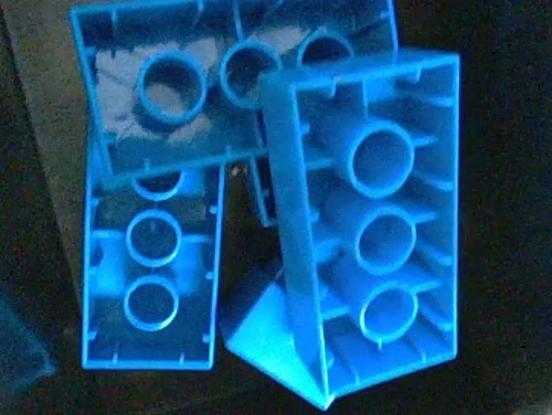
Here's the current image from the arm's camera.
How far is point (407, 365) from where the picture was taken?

0.126 meters

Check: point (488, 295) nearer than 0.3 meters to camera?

Yes

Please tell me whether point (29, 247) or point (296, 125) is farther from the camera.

Point (29, 247)

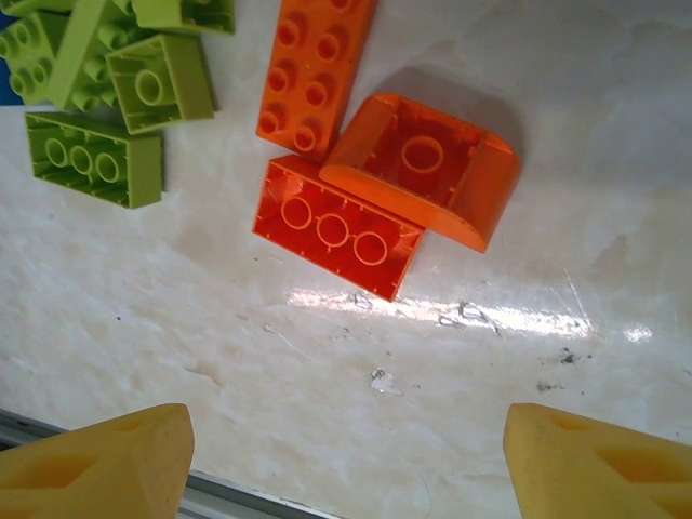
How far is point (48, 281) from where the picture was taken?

0.275 meters

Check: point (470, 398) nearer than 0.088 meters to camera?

No

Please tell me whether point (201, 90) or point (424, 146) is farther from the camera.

Point (201, 90)

